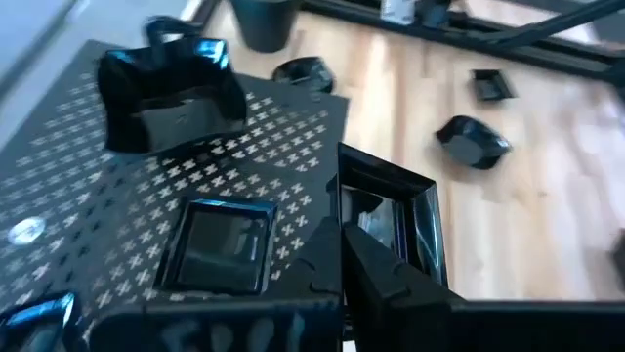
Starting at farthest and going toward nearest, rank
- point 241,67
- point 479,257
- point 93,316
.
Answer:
point 241,67 → point 479,257 → point 93,316

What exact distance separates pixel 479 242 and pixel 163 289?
1.195 ft

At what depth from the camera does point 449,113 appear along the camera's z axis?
1.598ft

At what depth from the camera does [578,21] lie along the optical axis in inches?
19.29

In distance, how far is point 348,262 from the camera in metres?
0.088

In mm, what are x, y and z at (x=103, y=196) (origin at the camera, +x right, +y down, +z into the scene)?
(-141, 11, 208)

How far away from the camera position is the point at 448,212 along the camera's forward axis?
1.342 feet

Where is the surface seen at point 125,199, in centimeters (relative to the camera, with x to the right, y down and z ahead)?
(-12.6, 1.4, 20.9)

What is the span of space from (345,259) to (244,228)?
127 mm

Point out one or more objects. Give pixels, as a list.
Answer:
- small square dark plate (395,220)

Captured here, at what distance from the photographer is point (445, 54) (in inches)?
21.63

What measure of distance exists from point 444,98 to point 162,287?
0.474 m

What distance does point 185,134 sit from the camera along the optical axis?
22.4cm

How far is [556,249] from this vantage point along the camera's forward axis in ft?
1.328

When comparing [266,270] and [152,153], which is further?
[152,153]

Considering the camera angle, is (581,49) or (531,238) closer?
(531,238)

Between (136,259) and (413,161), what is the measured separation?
35.5 cm

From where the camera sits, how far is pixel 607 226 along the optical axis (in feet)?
1.416
